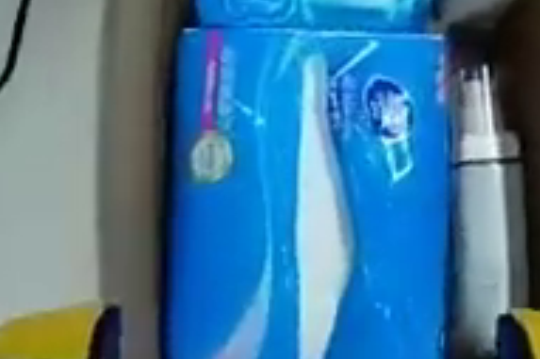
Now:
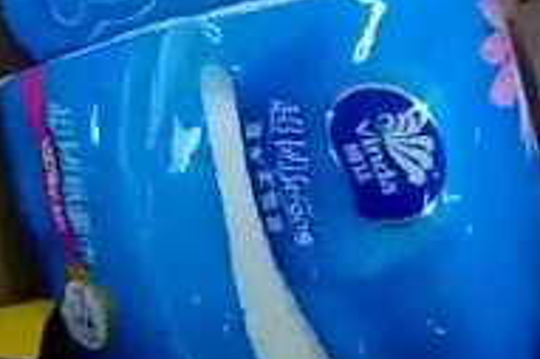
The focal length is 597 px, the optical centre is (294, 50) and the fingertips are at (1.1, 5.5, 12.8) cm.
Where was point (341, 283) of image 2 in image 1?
[354, 161]
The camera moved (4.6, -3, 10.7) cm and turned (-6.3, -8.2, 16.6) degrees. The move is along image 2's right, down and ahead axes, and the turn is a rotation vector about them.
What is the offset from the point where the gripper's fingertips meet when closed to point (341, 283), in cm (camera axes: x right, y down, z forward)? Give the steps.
Same point in image 1: (354, 161)
Lens distortion: noticeable, but triangulation still works here
With the camera's turn undone = (354, 161) rotated by (6.3, 8.2, -16.6) degrees = (460, 63)
Parallax in y = 63 − 283 = -220 px
Pixels from centre = 63 − 50 = 13 px
Depth = (focal length × move down − pixels from centre × move ahead) ÷ parallax = (597 × (-3) − 13 × 10.7) ÷ (-220) = (-1791 − 139.1) ÷ (-220) = -1930.1 ÷ (-220) = 8.8 cm
Right of the camera ≈ 0.7 cm
Down from the camera ≈ 3.6 cm
Offset = (right, down, depth) − fingertips = (0.7, 3.6, 8.8) − (1.1, 5.5, 12.8) = (-0.4, -1.9, -4.0) cm
Would the fingertips close on that exact spot? no
